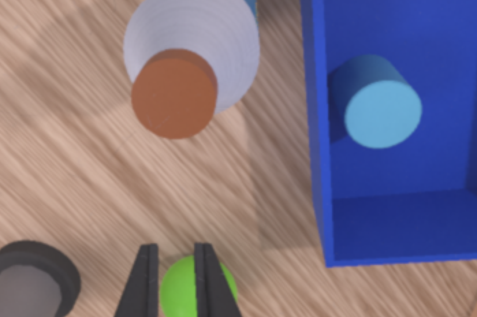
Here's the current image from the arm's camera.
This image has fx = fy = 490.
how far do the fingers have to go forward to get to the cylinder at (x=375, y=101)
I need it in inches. It's 6.7 inches.
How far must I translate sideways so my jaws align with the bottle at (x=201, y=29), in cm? My estimate is 1.2 centimeters to the right.
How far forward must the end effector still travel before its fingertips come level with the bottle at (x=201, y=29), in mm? Roughly 105 millimeters ahead of the tips.
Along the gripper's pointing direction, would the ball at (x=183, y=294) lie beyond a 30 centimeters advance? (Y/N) N
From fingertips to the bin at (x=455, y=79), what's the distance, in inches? It measures 11.9 inches.
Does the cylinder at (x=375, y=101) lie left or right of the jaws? Right, no doubt.
